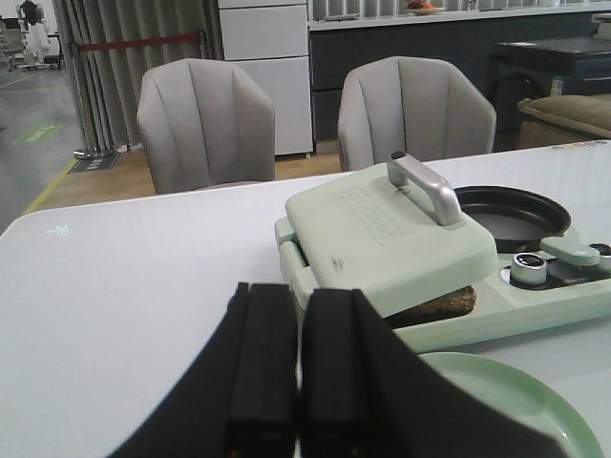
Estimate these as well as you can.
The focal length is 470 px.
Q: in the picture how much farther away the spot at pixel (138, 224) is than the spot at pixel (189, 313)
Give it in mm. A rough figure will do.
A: 238 millimeters
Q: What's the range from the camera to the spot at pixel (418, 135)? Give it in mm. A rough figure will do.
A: 1466 millimeters
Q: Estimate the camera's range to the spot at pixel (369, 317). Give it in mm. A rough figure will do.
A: 98 millimeters
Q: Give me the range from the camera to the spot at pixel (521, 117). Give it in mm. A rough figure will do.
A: 1903 millimeters
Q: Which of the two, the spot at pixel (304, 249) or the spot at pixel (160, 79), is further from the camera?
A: the spot at pixel (160, 79)
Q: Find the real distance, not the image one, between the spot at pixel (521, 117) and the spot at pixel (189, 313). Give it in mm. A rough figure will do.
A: 1749 millimeters
